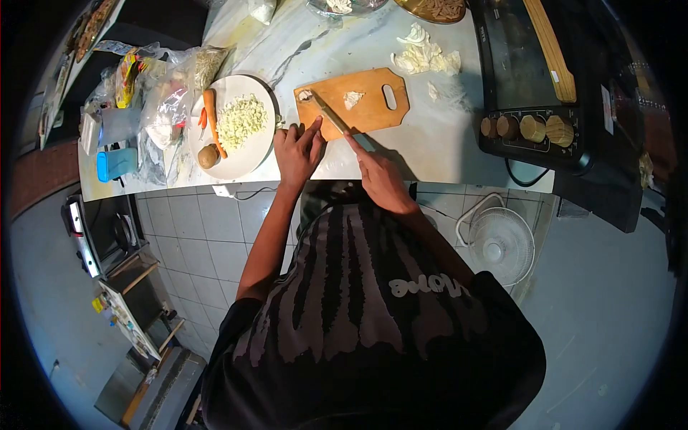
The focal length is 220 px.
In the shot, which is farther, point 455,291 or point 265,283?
point 265,283

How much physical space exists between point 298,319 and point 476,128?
0.523m

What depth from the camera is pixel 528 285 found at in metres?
1.434

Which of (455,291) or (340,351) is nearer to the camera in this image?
(340,351)

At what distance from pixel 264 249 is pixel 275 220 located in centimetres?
6.1

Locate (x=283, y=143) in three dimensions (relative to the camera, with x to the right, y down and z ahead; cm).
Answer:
(-12.6, -15.6, 40.8)

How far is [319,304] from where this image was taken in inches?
9.09

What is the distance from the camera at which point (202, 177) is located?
49.1 centimetres

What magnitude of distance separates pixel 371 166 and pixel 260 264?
0.283 meters

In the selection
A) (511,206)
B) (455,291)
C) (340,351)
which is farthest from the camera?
(511,206)

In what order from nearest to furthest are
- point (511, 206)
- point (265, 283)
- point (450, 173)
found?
point (265, 283)
point (450, 173)
point (511, 206)

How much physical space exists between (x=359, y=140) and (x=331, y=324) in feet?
1.216

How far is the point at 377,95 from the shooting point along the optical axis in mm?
399

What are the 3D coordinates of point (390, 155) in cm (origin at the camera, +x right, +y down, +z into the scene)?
(9.5, -14.4, 45.7)

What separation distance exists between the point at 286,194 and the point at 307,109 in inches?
7.30

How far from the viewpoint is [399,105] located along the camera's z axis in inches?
16.02

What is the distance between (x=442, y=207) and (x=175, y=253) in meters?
2.480

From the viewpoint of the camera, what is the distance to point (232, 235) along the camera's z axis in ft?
5.216

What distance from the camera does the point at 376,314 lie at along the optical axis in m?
0.205

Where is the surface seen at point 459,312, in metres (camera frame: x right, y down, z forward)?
(0.119, 0.096, 0.198)

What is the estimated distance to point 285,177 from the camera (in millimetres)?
446

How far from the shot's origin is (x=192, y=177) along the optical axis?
0.494 meters

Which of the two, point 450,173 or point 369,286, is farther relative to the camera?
point 450,173
